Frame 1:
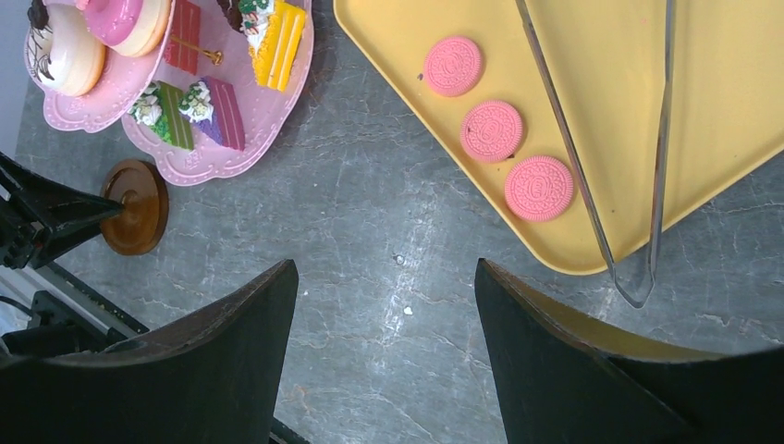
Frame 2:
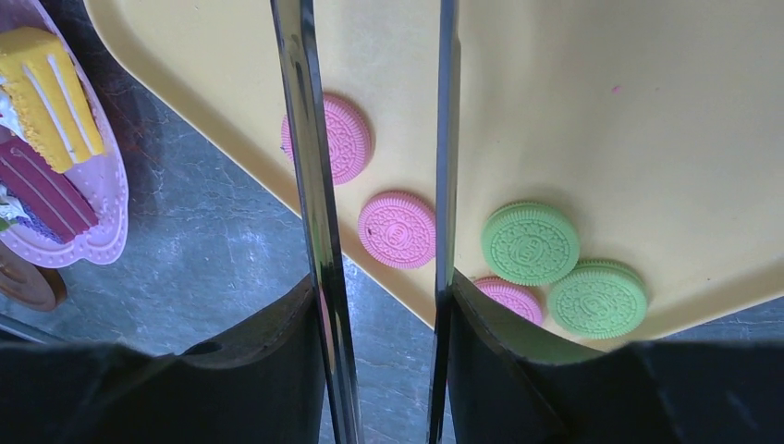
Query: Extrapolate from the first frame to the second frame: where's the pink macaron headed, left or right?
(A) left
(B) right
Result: A
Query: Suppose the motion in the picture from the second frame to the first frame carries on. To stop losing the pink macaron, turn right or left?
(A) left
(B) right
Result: B
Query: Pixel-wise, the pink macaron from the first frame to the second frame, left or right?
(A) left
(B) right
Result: A
